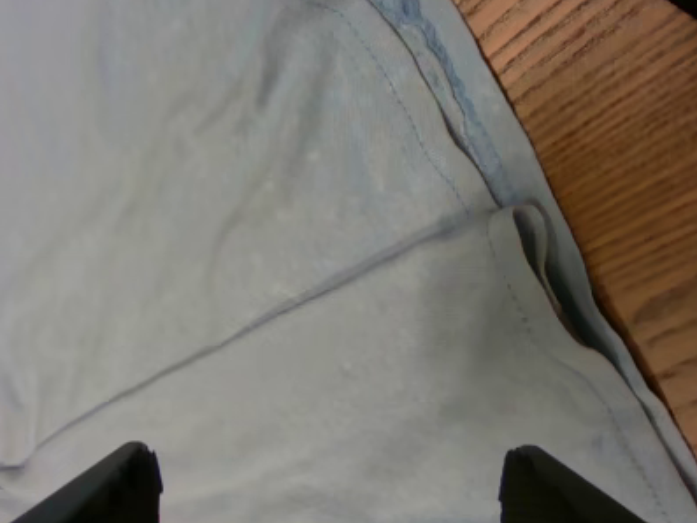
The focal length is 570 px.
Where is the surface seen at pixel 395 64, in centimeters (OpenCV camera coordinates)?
(1.3, -5.5, 15.9)

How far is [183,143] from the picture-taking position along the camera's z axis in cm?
20.4

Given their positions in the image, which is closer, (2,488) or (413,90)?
(413,90)

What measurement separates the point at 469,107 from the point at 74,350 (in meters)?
0.236

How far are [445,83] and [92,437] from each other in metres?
0.277

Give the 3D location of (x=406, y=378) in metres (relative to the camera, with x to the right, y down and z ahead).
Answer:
(0.020, 0.041, 0.200)

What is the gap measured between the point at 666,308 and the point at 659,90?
2.22 inches

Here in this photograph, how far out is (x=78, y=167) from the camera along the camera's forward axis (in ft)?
0.766

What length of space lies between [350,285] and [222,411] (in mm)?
101

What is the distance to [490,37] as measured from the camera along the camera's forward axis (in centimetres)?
14.6

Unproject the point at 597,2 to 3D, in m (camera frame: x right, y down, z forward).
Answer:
(0.057, -0.060, 0.133)

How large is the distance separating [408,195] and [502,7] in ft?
0.186

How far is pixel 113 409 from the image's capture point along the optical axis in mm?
294

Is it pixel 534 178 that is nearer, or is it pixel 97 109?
pixel 534 178

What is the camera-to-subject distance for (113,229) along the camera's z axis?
238 mm

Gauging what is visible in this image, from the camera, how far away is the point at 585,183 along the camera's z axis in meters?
0.150

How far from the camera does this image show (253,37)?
17.5cm

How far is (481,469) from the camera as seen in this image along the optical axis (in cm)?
20.1

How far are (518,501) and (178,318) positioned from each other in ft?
0.601

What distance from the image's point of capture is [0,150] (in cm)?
25.1

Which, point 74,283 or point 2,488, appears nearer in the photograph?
point 74,283

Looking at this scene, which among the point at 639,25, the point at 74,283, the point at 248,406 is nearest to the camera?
the point at 639,25

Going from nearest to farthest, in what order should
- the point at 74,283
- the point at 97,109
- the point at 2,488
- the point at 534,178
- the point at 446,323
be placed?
1. the point at 534,178
2. the point at 446,323
3. the point at 97,109
4. the point at 74,283
5. the point at 2,488
